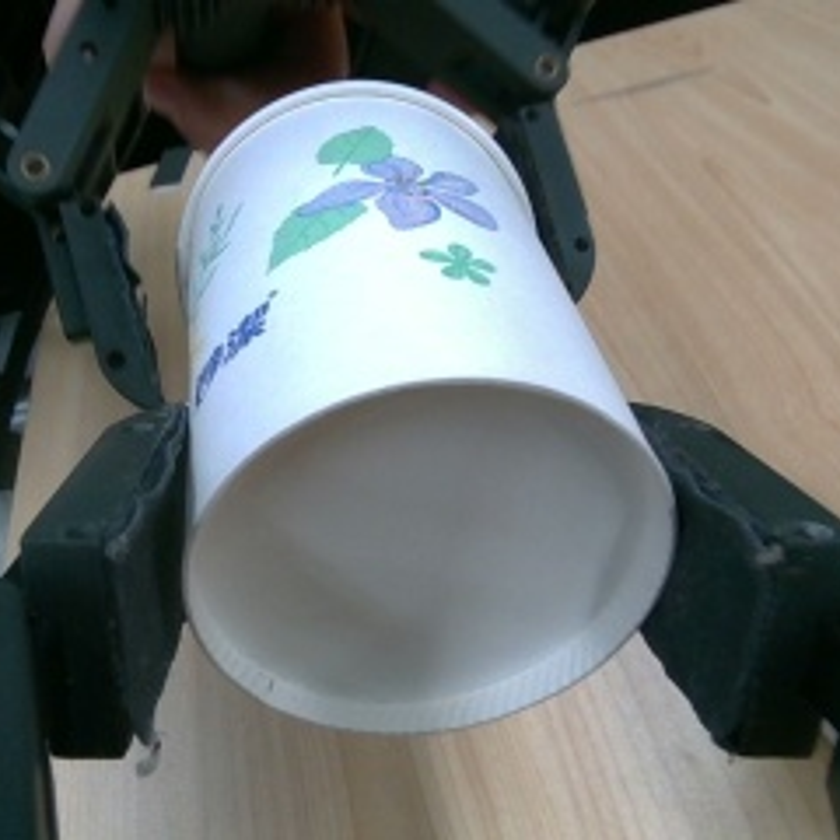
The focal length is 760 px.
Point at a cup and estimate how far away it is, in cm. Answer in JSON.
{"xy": [432, 498], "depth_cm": 7.6}
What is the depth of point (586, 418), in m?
0.072
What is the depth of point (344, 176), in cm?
9.5
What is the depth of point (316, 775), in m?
0.217
